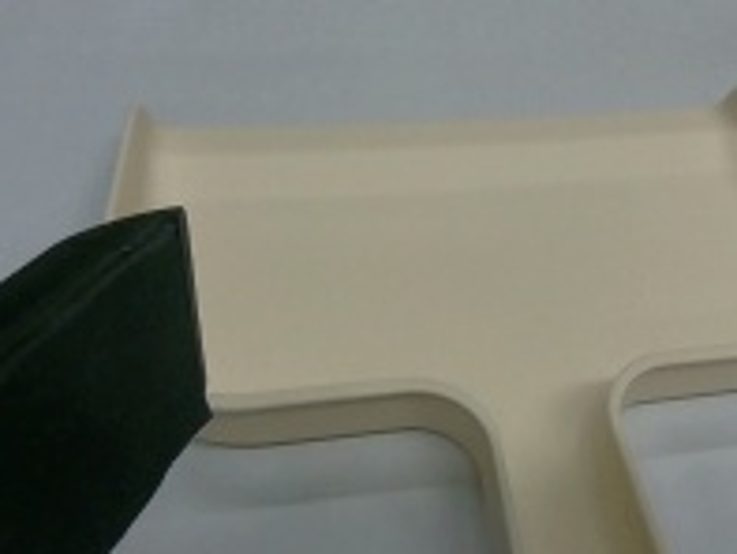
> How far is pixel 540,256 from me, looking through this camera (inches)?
About 8.1 in from the camera.
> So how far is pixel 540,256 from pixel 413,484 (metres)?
~0.069 m
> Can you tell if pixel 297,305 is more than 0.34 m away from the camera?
No.
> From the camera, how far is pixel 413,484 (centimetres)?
It's about 16.8 cm away.
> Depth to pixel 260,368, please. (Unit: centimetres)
Maybe 18.7 cm.
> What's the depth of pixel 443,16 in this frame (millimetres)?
Depth: 283 mm.
